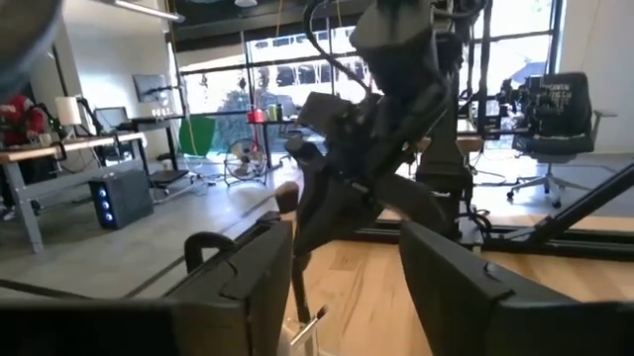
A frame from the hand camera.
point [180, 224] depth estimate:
3.11 m
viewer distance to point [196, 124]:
4.72 m
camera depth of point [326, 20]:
4.20 m
